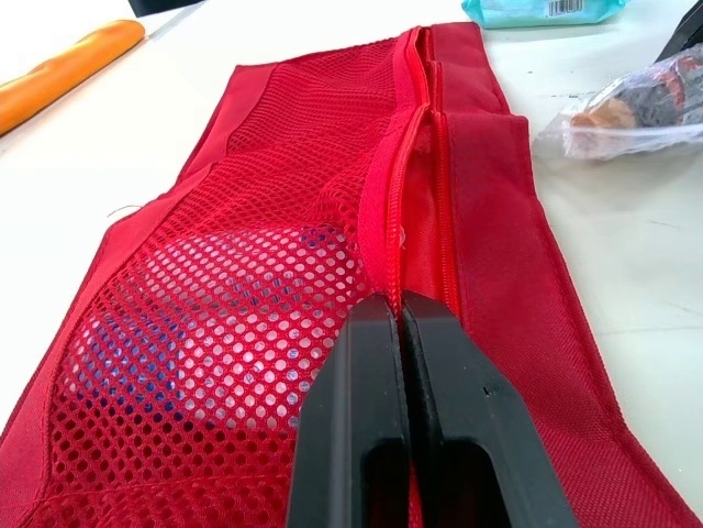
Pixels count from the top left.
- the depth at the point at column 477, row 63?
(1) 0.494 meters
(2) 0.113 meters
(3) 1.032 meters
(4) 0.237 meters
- 4
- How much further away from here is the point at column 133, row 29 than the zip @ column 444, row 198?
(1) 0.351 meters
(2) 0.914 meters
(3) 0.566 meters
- 1
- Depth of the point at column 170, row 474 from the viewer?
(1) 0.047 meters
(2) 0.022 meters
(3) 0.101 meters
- 3
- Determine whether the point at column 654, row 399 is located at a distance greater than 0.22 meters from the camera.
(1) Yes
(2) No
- 2
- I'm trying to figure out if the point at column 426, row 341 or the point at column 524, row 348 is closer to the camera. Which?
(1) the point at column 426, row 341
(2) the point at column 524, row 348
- 1
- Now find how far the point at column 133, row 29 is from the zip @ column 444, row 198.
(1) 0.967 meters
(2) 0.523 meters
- 2
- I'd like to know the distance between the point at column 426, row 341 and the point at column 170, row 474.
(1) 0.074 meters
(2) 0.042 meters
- 1
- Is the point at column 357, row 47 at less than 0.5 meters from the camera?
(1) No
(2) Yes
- 2
